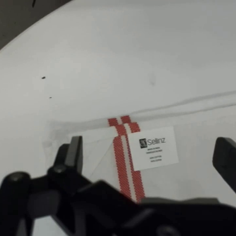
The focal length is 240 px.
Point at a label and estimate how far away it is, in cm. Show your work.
Position in the image: (154, 148)
Edge pixels: (131, 152), (176, 144)
Size in the image = √((176 − 131)² + (152 − 144)²) = 46 px
Real size ≈ 5.1 cm
Depth = focal length × real size / size in the image = 240 × 5.1 / 46 = 26.6 cm
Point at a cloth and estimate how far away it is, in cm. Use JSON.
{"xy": [193, 176], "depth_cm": 26.6}
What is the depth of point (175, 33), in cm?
27.4
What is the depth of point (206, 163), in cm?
26.7
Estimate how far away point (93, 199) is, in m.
0.090
